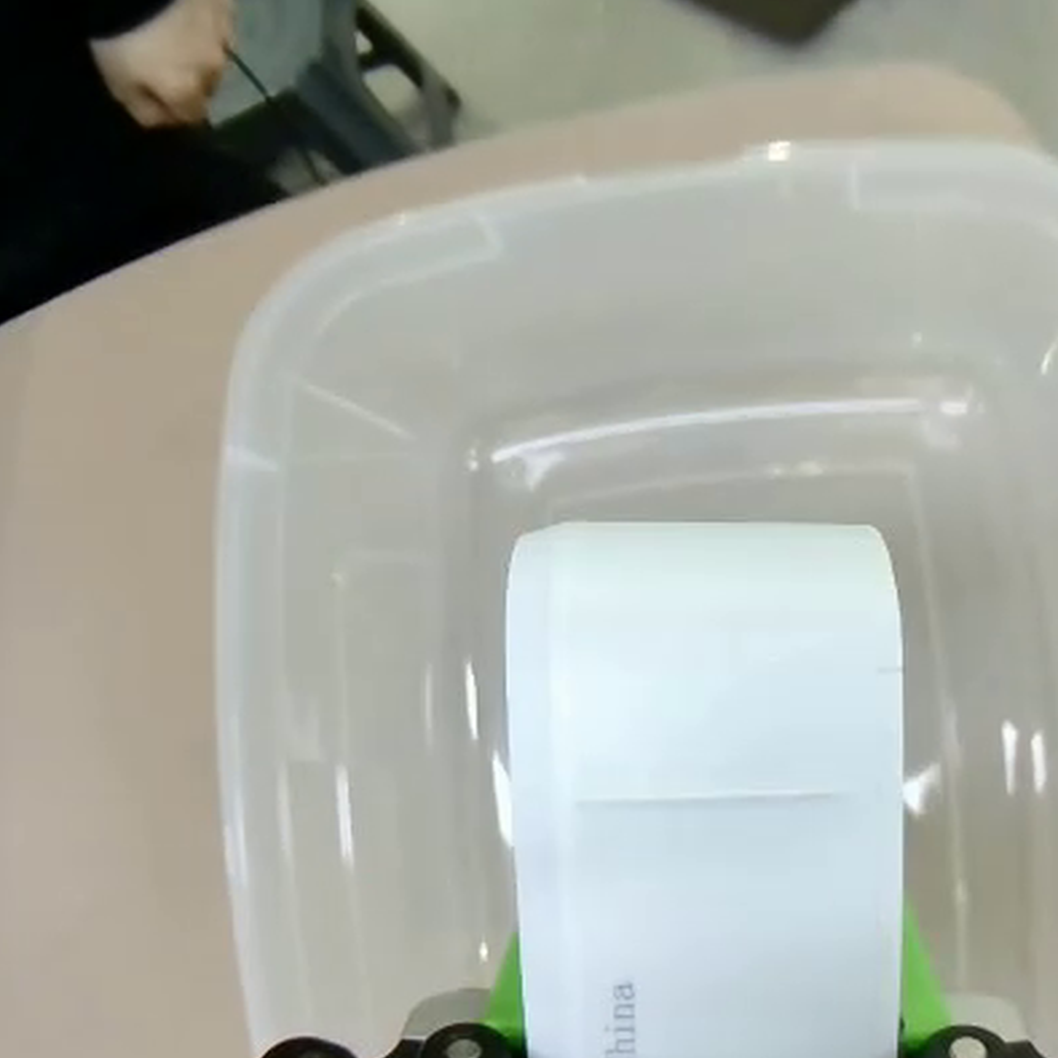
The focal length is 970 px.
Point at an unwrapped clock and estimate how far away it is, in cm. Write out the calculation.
Position in the image: (708, 877)
Opposite edges: (515, 895), (903, 895)
Apparent span = 903 - 515 = 388 px
Physical span ≈ 4.3 cm
Distance from the camera = focal length × physical span / apparent span = 970 × 4.3 / 388 = 10.8 cm
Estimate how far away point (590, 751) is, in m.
0.101
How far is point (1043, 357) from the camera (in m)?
0.235
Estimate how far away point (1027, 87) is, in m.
1.151
